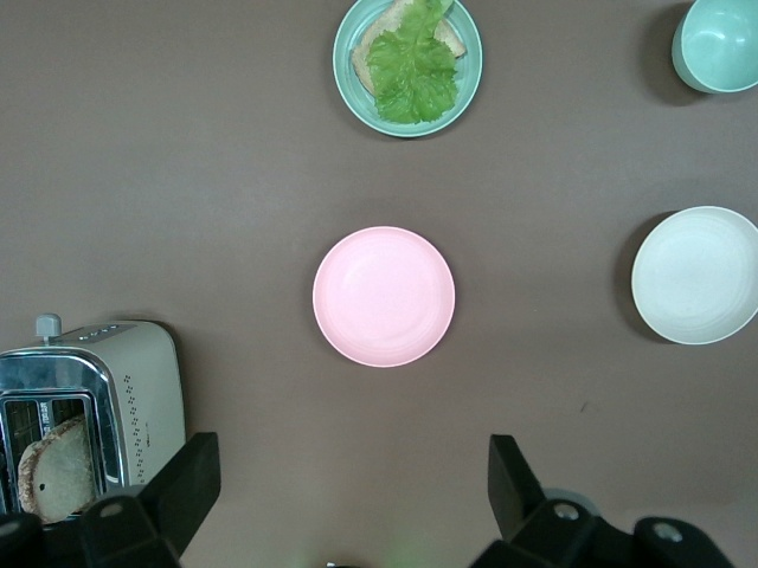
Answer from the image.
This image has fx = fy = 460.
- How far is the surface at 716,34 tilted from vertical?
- Around 77°.
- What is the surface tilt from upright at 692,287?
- Around 88°.
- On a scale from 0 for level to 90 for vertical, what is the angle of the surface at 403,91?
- Around 16°.
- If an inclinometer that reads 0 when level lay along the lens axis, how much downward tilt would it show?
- Around 83°.
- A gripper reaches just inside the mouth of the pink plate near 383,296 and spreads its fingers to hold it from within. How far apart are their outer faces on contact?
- Around 19 centimeters.
